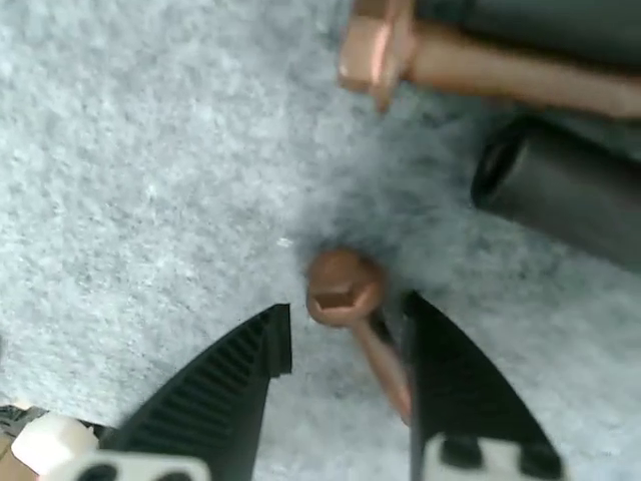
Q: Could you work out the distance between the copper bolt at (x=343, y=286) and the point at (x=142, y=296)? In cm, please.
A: 7.9 centimetres
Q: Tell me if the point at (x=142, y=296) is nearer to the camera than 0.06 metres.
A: no
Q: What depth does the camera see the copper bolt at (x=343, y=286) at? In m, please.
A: 0.101 metres
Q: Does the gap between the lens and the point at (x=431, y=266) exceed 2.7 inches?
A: yes
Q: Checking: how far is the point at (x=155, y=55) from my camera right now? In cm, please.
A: 9.0 centimetres
